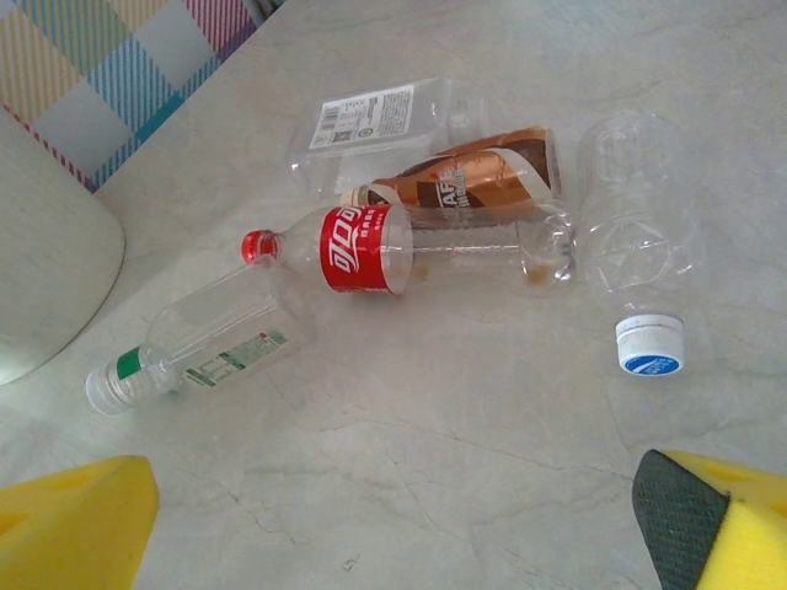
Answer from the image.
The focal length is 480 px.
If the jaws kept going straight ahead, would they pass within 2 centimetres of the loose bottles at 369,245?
no
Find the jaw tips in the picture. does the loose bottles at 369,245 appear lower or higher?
The loose bottles at 369,245 is higher in the picture.
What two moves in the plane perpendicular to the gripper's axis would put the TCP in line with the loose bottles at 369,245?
To line the gripper up with the loose bottles at 369,245 in its own frame, it should move 1.4 centimetres to the left and 3.6 centimetres down.
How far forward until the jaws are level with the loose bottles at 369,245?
The loose bottles at 369,245 lie ahead of the gripper tips, along the gripper axis, by 22.8 centimetres.
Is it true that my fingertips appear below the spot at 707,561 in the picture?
No.
